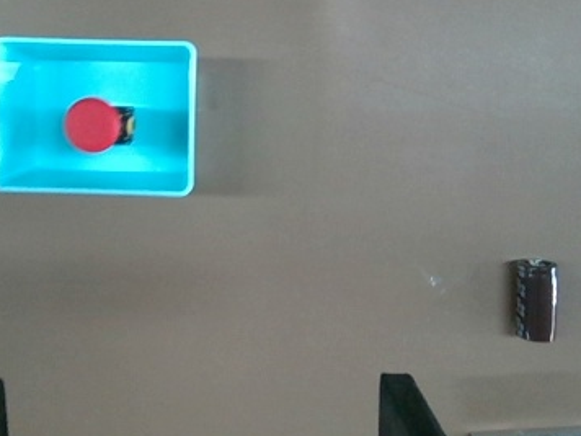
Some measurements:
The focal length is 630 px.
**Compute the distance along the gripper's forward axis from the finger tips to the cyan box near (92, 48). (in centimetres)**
31

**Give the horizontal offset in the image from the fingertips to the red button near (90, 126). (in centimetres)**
left 9

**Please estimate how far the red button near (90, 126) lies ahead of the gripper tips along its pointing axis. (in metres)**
0.28

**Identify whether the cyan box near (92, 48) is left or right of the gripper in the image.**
left

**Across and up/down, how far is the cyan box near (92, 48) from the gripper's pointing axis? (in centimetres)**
left 10; up 11

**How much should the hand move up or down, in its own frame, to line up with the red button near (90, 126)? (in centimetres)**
up 6

